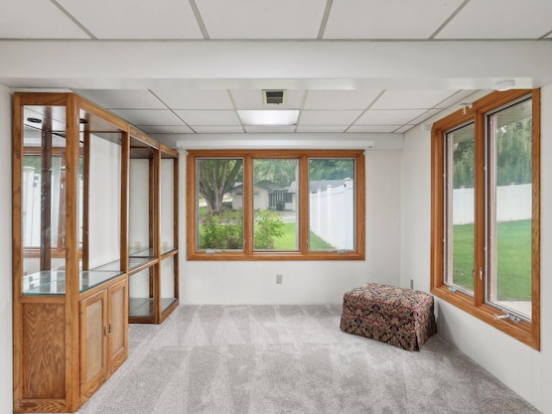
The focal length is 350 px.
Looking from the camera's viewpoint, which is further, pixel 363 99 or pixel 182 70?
pixel 363 99

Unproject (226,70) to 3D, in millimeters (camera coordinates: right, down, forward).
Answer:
(-305, -840, 2127)

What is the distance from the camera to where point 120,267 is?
3210 mm

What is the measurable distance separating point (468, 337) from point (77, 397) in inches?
131

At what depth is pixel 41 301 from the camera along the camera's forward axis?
2.33 metres

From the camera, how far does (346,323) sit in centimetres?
390

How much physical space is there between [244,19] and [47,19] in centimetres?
107

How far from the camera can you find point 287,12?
1793 millimetres

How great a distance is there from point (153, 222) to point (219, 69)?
2676 millimetres

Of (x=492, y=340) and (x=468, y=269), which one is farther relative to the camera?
(x=468, y=269)

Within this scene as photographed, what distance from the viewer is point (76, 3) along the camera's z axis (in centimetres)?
169

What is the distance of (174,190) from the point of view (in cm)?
486

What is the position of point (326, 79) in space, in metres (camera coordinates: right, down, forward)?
(0.31, -0.80, 2.18)

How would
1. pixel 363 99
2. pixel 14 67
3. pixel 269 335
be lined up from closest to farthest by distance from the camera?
pixel 14 67
pixel 363 99
pixel 269 335

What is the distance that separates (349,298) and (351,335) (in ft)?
1.30

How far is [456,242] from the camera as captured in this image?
379cm

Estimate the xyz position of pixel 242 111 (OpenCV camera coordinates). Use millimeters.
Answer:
(-347, -988, 3577)

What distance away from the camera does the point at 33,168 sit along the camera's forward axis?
8.04 feet

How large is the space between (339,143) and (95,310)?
345cm

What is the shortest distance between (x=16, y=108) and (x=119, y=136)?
0.97 metres

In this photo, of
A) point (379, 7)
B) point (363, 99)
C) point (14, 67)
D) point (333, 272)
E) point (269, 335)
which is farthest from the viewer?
point (333, 272)

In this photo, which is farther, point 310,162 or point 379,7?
point 310,162

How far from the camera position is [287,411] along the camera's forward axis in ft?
7.94
